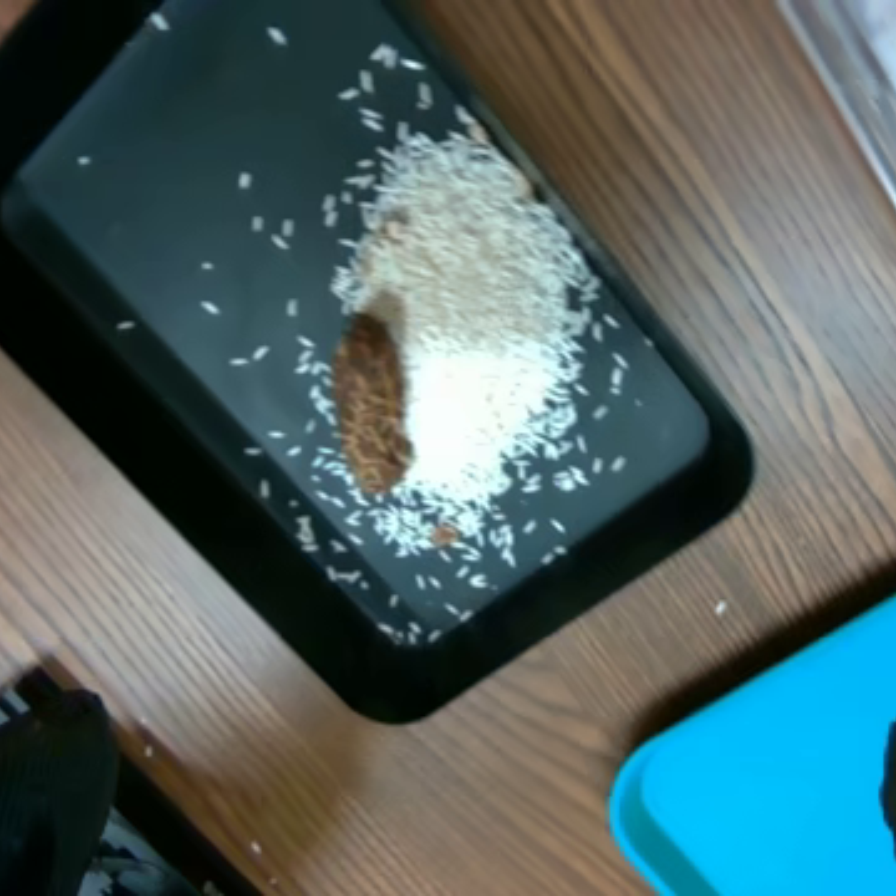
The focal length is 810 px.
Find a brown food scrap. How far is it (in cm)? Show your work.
Pixel: (369, 382)
Endpoints: (361, 314), (380, 492)
Size in pixels = √((380 − 361)² + (492 − 314)²) = 179 px
Actual size ≈ 6.8 cm
Depth = focal length × actual size / size in pixels = 810 × 6.8 / 179 = 30.8 cm
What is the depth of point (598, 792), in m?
0.368
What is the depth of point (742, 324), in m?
0.294
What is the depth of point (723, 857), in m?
0.373
